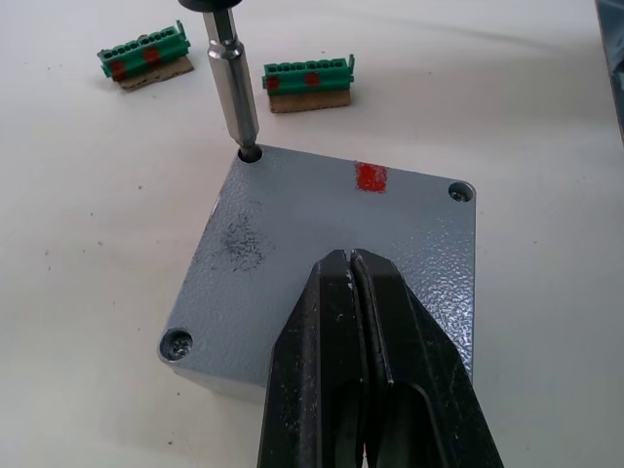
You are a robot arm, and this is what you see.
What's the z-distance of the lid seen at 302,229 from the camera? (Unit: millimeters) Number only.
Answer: 108
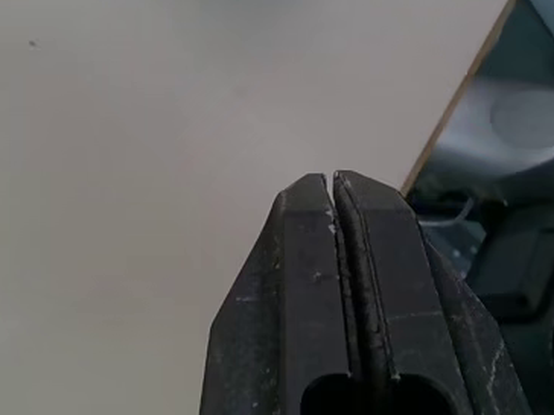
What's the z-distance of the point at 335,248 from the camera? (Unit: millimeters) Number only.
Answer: 74
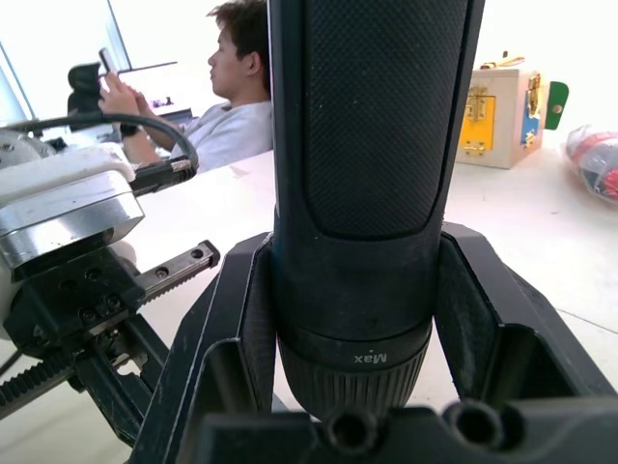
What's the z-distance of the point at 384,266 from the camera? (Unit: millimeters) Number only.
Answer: 74
